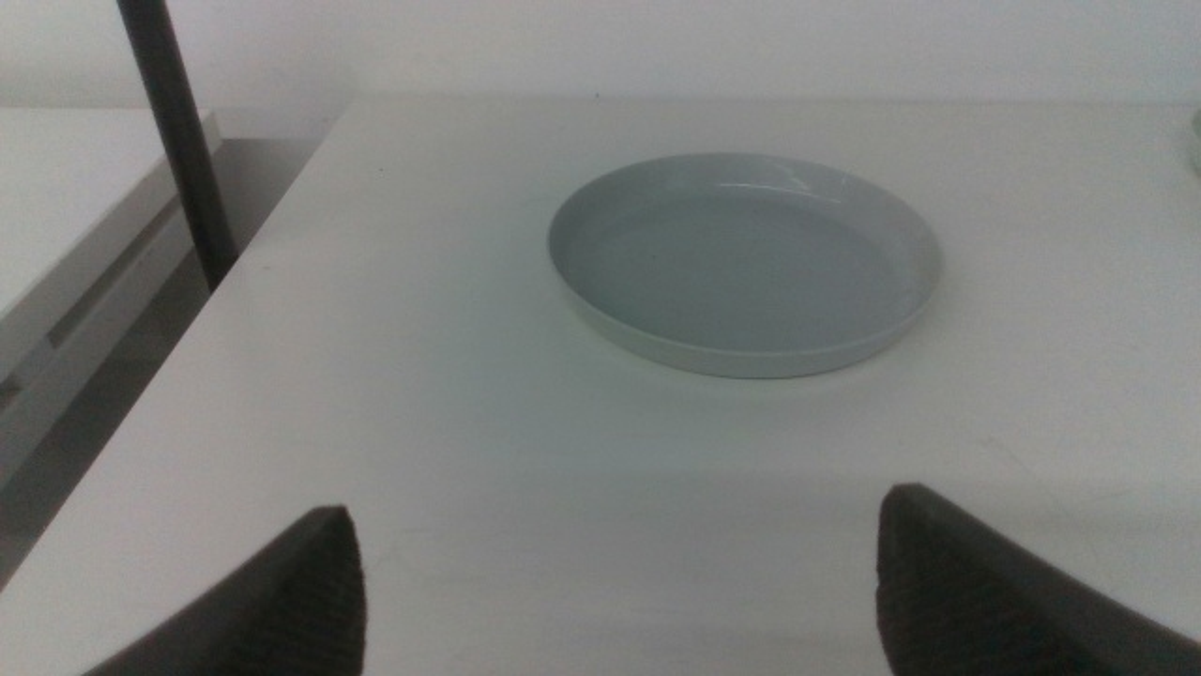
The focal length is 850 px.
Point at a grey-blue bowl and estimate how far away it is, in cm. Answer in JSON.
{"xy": [745, 263], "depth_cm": 42.3}
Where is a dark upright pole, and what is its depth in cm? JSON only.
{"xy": [179, 153], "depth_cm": 40.6}
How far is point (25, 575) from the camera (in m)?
0.273
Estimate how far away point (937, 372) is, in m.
0.352
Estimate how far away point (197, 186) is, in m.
0.418
